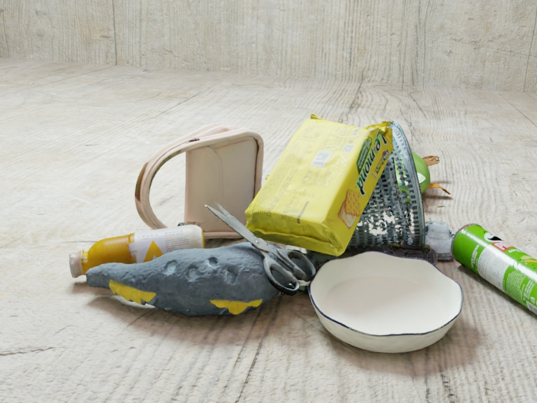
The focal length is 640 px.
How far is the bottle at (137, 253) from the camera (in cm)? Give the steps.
Edges: (69, 263), (203, 232)
Physical span parallel to the image plane: about 20.2 cm
Span in the image = sqrt((203 - 69)^2 + (263 - 232)^2) = 138 px
Distance from the camera = focal length * physical span / span in the image = 640 * 20.2 / 138 = 93.7 cm
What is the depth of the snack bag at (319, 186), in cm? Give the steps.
Edges: (246, 226), (389, 122)
Physical span parallel to the image plane: about 26.3 cm
Span in the image = sqrt((389 - 246)^2 + (226 - 122)^2) = 177 px
Distance from the camera = focal length * physical span / span in the image = 640 * 26.3 / 177 = 95.1 cm
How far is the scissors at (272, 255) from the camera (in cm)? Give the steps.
Edges: (216, 202), (295, 294)
Physical span parallel to the image plane: about 16.2 cm
Span in the image = sqrt((295 - 216)^2 + (294 - 202)^2) = 121 px
Distance from the camera = focal length * physical span / span in the image = 640 * 16.2 / 121 = 85.7 cm
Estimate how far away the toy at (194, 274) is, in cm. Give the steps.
Edges: (86, 282), (263, 261)
Physical span parallel to the image plane: about 24.4 cm
Span in the image = sqrt((263 - 86)^2 + (282 - 261)^2) = 178 px
Distance from the camera = focal length * physical span / span in the image = 640 * 24.4 / 178 = 87.7 cm
